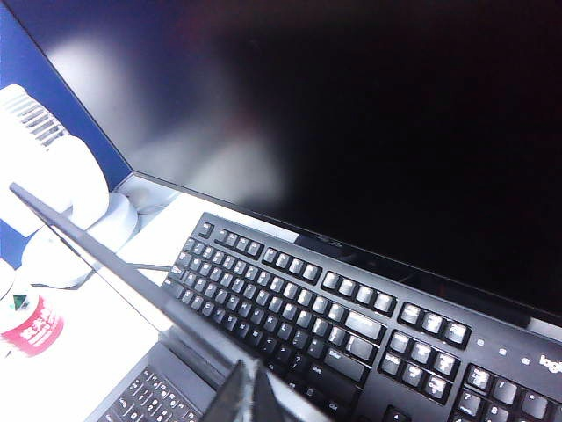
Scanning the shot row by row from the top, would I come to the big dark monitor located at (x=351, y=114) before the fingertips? Yes.
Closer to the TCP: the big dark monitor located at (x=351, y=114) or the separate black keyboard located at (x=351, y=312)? The big dark monitor is the nearer one.
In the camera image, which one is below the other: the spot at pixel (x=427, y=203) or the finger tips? The finger tips appear below the spot at pixel (x=427, y=203) in the camera image.
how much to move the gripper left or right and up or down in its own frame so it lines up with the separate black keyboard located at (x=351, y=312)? Move the gripper 0.067 m right and 0.200 m down.
